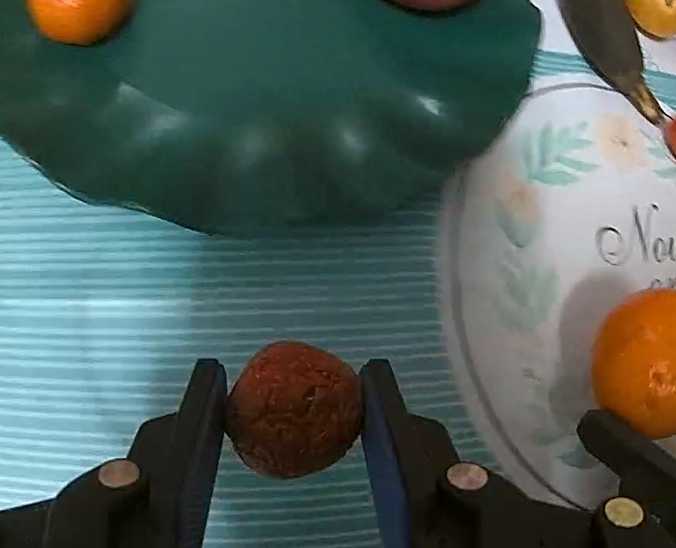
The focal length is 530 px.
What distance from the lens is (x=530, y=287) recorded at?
18.6 cm

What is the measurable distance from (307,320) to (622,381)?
0.099 metres

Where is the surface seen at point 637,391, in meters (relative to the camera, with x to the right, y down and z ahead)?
(0.084, 0.034, 0.129)

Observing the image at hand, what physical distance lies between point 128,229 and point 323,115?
0.080 m

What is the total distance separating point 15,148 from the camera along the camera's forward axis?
14.1 cm

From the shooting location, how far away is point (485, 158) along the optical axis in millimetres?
199

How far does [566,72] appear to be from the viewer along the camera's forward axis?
8.73 inches

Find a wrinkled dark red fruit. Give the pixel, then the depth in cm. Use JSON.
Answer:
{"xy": [294, 409], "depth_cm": 10.6}

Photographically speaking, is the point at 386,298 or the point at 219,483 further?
the point at 386,298

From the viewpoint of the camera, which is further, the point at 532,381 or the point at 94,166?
the point at 532,381

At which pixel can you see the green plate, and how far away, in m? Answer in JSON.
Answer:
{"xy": [253, 109], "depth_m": 0.182}

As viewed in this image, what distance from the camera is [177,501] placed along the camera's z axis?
3.02 inches

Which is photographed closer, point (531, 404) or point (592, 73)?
point (531, 404)

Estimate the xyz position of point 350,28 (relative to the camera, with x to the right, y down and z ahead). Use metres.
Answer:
(0.007, -0.100, 0.200)

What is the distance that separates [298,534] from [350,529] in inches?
0.64

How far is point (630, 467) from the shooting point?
0.127 metres

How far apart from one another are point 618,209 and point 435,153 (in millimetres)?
96

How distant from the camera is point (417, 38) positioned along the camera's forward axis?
0.204 meters

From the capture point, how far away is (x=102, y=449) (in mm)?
147
